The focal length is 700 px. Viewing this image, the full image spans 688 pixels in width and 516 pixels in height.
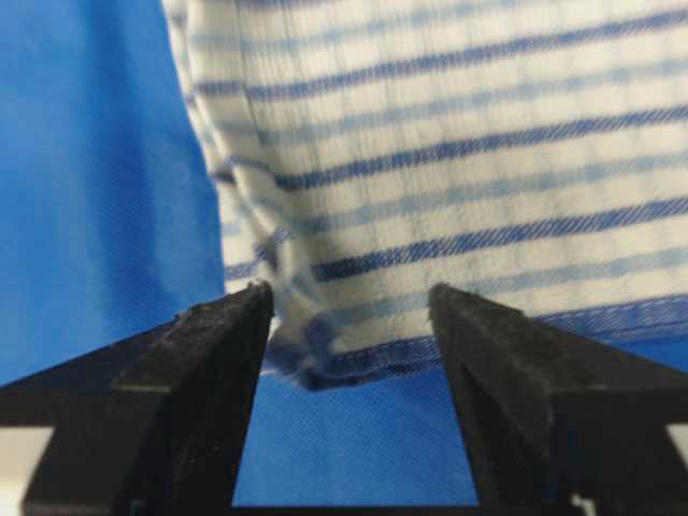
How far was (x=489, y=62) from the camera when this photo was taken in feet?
0.656

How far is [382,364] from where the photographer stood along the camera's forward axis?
19.6cm

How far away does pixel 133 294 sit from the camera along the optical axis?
0.207m

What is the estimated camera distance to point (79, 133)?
0.211 metres

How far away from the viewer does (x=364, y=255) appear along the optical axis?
196 millimetres

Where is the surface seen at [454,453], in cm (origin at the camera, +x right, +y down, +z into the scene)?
(3.3, 5.3, 20.0)

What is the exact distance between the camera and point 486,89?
0.199 m

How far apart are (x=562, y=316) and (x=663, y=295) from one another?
0.089ft

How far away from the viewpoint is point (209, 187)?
0.677 feet

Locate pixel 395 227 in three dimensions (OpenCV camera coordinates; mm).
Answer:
(16, -11, 196)

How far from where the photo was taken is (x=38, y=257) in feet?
0.690

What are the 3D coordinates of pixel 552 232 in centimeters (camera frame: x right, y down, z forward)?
(5.9, -1.0, 19.4)

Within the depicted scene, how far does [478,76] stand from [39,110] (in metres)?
0.132

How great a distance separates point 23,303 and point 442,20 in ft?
0.492

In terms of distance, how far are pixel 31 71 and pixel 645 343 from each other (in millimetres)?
199

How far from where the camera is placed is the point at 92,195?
0.209m

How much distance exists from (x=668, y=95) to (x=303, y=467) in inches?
5.82

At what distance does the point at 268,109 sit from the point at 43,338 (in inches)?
3.76
